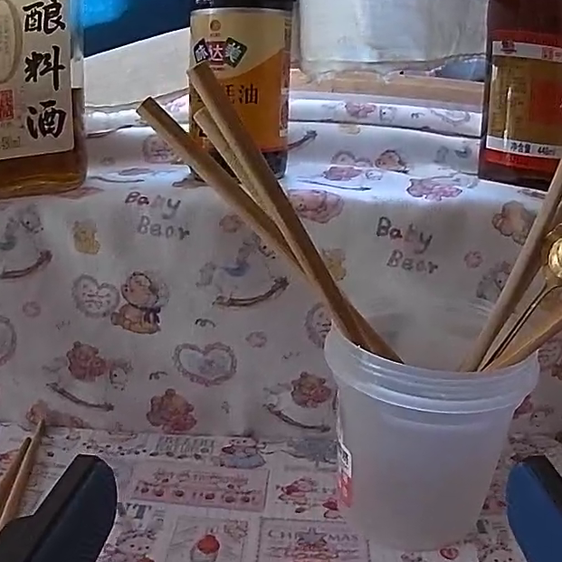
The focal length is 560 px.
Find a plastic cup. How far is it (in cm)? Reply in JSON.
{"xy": [420, 435], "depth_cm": 21.3}
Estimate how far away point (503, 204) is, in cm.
28.4
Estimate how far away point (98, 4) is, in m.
0.29
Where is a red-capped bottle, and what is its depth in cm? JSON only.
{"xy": [536, 14], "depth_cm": 27.8}
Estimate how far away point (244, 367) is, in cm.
30.7
